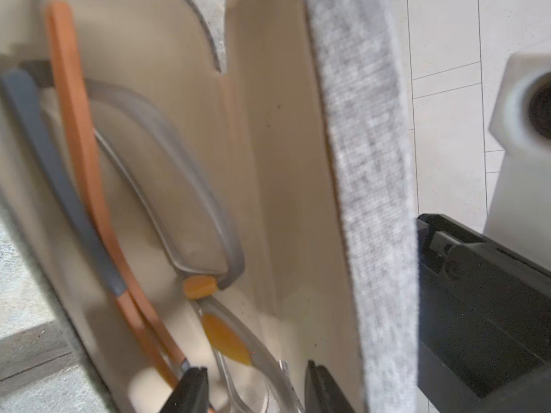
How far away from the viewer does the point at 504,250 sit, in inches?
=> 5.2
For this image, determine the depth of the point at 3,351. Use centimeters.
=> 18.3
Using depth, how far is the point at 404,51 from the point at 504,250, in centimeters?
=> 68.7
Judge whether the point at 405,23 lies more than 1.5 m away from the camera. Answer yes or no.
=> No
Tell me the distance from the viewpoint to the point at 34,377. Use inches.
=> 6.8
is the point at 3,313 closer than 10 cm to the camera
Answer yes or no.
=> No
